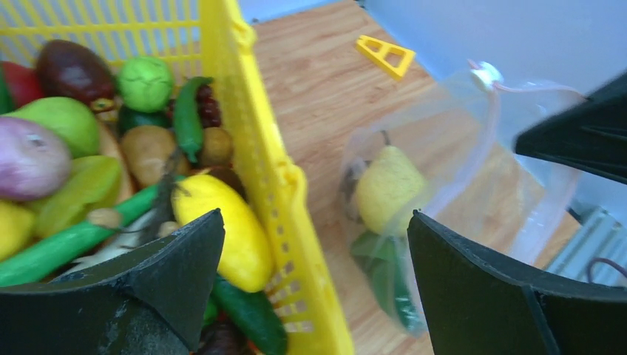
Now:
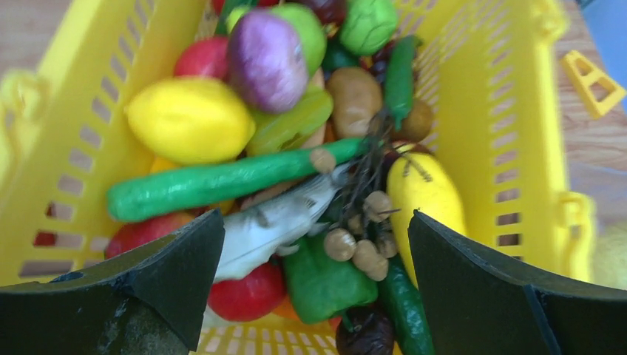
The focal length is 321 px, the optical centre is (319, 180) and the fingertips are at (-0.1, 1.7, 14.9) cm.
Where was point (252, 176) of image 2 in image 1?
[40, 259]
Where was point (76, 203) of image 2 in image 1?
out of view
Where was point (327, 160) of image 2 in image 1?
[107, 217]
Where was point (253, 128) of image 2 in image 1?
[27, 218]
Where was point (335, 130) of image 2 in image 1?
[138, 183]
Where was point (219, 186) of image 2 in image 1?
[4, 280]
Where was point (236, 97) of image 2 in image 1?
out of view
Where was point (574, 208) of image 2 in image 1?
[283, 170]
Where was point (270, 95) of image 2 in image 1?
[15, 185]
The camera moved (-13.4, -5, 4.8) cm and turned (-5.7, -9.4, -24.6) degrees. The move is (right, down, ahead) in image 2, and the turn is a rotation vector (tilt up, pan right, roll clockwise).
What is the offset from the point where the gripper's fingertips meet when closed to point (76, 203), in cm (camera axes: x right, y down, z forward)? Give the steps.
Same point in image 1: out of view, so can't triangulate
Depth ≈ 18.7 cm
Right of the camera ≈ -14.4 cm
Down from the camera ≈ 1.4 cm
Offset = (right, down, depth) - fingertips = (-14.4, 1.4, 18.7) - (-0.1, 1.7, 14.9) = (-14.3, -0.3, 3.8) cm
Between the fingers? no
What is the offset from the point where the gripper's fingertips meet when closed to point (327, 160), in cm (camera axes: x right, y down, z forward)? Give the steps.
Same point in image 1: (107, 217)
Lens distortion: small
Without the rotation = (107, 217) rotated by (5.7, 9.4, 24.6) degrees = (183, 110)
Shift in x = 183 - 327 = -144 px
Pixels from centre = 183 - 319 = -136 px
Depth = (focal length · move right - pixels from centre · move ahead) / shift = (321 · (-13.4) - (-136) · 4.8) / (-144) = (-4301.4 - (-652.8)) / (-144) = -3648.6 / (-144) = 25.3 cm
Right of the camera = (x - centre x) · depth / focal length = (327 - 319) · 25.3 / 321 = 0.6 cm
Down from the camera = (y - centre y) · depth / focal length = (160 - 180) · 25.3 / 321 = -1.6 cm
Offset = (right, down, depth) - fingertips = (0.6, -1.6, 25.3) - (-0.1, 1.7, 14.9) = (0.7, -3.3, 10.4) cm
Between the fingers? no
